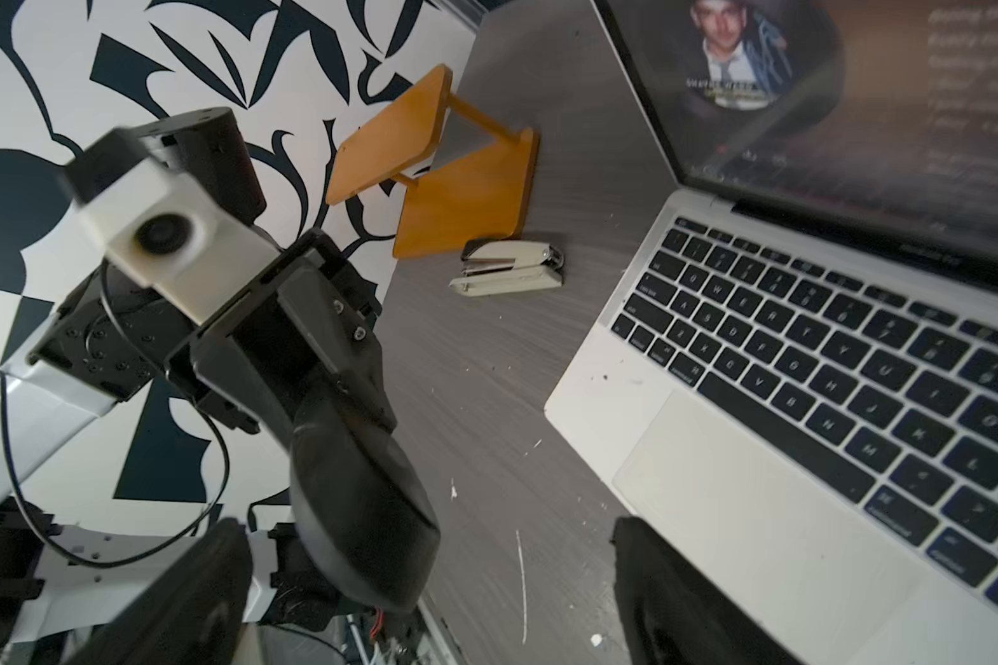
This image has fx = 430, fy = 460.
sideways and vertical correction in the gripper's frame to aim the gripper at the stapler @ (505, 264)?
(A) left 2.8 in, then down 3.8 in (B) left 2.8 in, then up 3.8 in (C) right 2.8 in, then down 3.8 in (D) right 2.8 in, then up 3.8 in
C
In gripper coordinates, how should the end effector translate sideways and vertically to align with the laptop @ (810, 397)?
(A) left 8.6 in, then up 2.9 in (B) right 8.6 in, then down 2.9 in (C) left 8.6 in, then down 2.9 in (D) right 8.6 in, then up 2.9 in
B
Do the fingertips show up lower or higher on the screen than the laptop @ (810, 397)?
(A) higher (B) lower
B
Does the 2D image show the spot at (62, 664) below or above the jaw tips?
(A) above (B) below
B
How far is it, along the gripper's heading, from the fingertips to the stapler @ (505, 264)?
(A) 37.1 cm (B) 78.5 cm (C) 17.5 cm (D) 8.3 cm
A
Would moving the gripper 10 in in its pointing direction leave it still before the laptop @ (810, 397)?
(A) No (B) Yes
A
